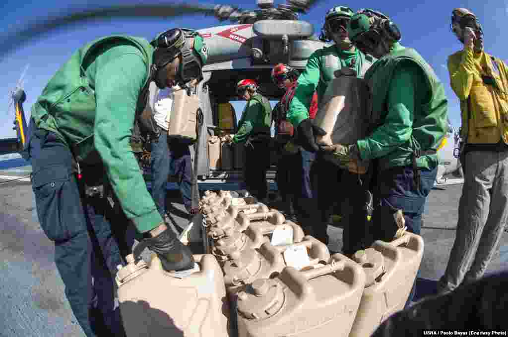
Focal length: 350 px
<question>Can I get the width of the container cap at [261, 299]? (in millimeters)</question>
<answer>Around 98 millimeters, I'd say.</answer>
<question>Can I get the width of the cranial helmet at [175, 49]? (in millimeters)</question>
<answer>Around 230 millimeters, I'd say.</answer>
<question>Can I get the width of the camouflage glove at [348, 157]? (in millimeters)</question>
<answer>Around 119 millimeters, I'd say.</answer>
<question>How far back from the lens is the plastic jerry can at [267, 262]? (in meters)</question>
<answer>1.157 meters or so.</answer>
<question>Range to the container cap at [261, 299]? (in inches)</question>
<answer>Around 35.0 inches.</answer>
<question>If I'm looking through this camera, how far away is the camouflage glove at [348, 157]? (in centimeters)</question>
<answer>Approximately 153.8 centimeters.</answer>
